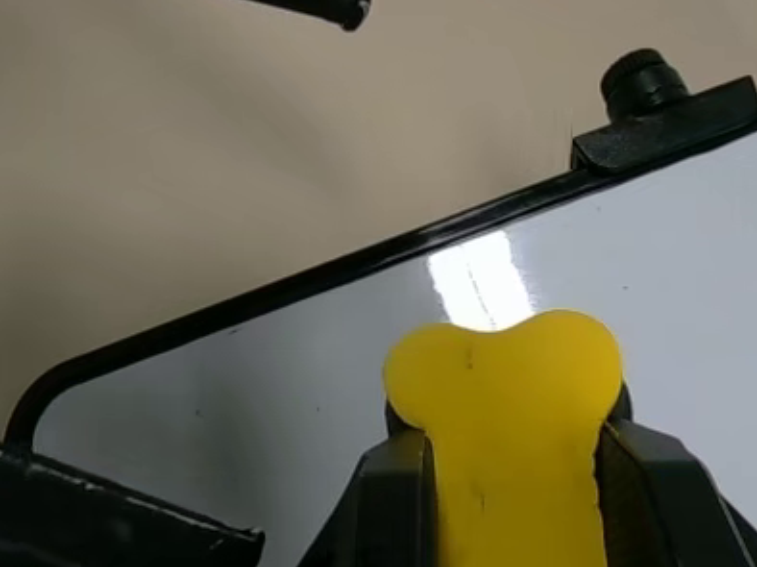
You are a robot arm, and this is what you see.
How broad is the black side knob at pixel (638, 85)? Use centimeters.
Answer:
1.2 centimeters.
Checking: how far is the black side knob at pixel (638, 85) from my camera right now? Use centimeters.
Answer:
12.5 centimeters.
